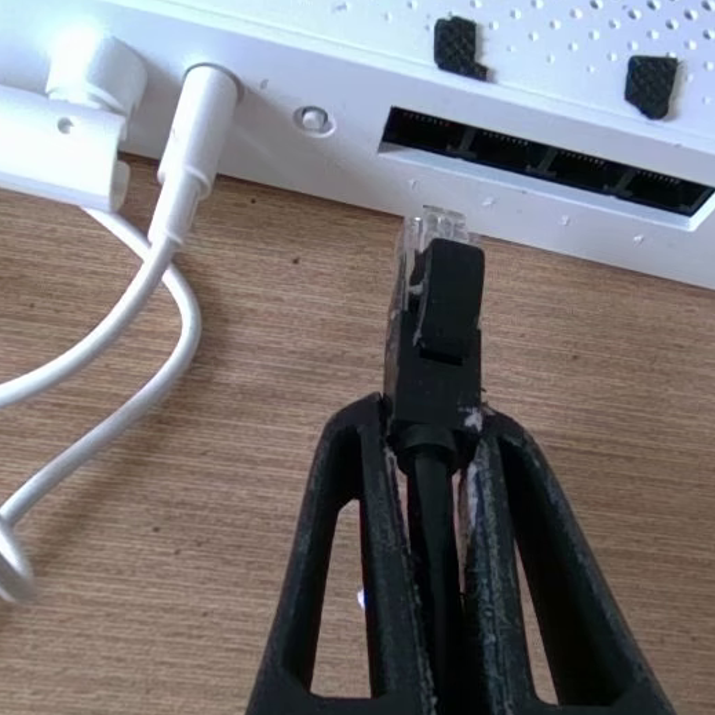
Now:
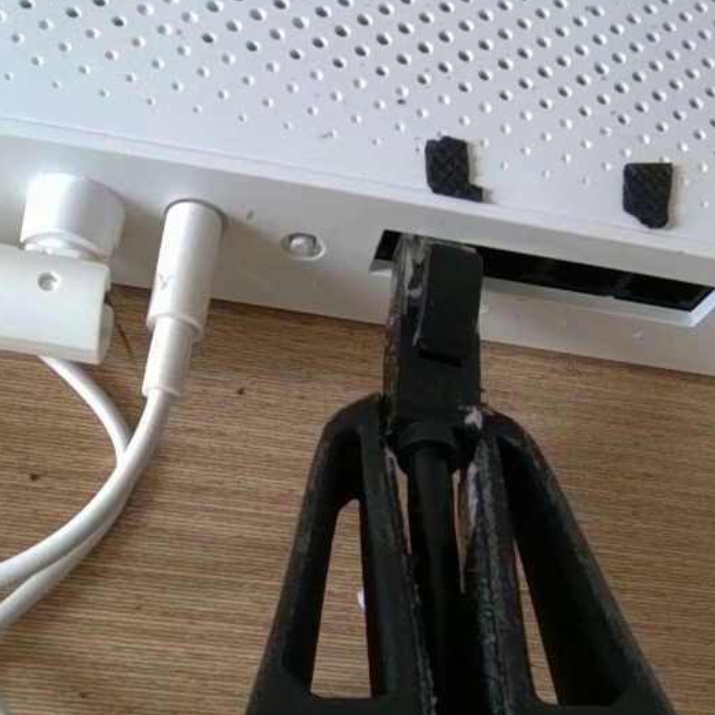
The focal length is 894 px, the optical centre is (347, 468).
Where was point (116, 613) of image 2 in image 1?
[184, 458]
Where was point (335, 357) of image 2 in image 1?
[383, 232]
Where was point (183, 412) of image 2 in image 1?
[242, 279]
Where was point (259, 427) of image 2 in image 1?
[313, 294]
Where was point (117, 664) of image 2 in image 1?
[186, 503]
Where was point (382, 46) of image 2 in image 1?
out of view
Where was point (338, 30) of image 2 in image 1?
out of view
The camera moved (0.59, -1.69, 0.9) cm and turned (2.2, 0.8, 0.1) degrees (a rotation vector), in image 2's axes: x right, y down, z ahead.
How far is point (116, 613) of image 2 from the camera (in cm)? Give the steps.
Match in image 1: (184, 458)
Lens distortion: small
Without the rotation = (184, 458) rotated by (-2.2, -0.8, -0.1) degrees = (171, 493)
Disparity in y = 493 - 613 = -120 px
Pixels from centre = 493 - 468 = 25 px
Depth = (focal length * move down - pixels from centre * move ahead) / disparity = (894 * (-1.69) - 25 * 0.9) / (-120) = (-1510.86 - 22.5) / (-120) = -1533.36 / (-120) = 12.8 cm
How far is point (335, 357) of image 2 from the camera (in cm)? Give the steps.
Match in image 1: (383, 232)
Lens distortion: small
Without the rotation = (383, 232) rotated by (-2.2, -0.8, -0.1) degrees = (370, 268)
Disparity in y = 268 - 357 = -89 px
Pixels from centre = 268 - 468 = -200 px
Depth = (focal length * move down - pixels from centre * move ahead) / disparity = (894 * (-1.69) - (-200) * 0.9) / (-89) = (-1510.86 - (-180)) / (-89) = -1330.86 / (-89) = 15.0 cm
